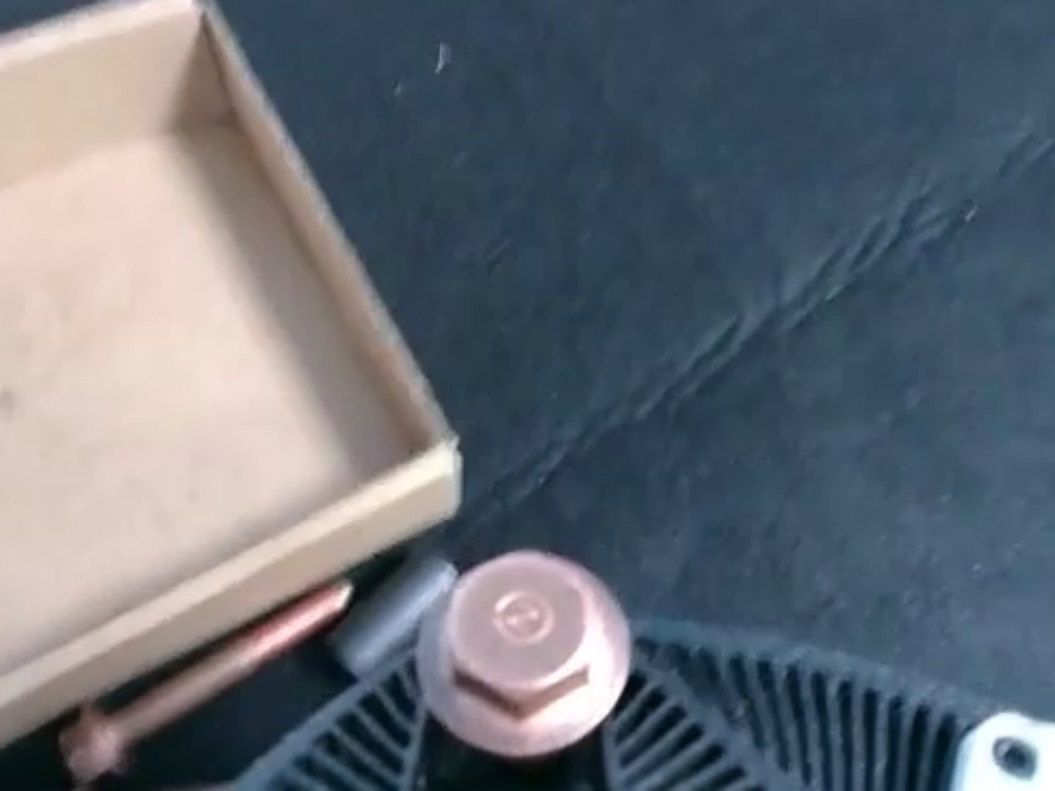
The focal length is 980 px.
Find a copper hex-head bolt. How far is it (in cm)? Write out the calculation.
Location: (523, 642)
Edge pixels: (450, 592), (601, 722)
Size in pixels = √((601 − 450)² + (722 − 592)²) = 199 px
Physical size ≈ 2.1 cm
Depth = focal length × physical size / size in pixels = 980 × 2.1 / 199 = 10.3 cm
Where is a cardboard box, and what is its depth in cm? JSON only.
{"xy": [228, 588], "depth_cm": 22.0}
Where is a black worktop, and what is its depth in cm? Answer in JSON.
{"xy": [902, 323], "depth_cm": 30.8}
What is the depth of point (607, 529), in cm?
27.3
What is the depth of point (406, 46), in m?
0.310
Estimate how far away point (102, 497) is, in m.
0.248
